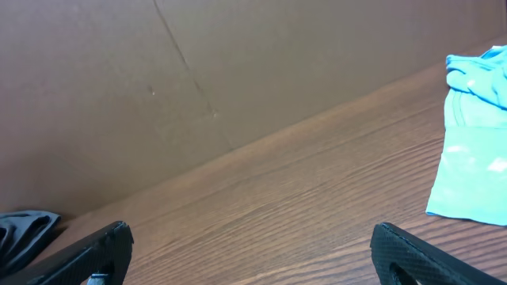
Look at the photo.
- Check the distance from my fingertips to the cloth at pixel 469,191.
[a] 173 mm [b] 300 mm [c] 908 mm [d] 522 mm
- b
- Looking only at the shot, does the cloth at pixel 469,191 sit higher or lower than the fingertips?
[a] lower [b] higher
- b
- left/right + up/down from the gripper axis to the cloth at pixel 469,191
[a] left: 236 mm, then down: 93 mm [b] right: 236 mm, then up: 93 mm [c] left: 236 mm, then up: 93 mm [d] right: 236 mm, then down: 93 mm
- d
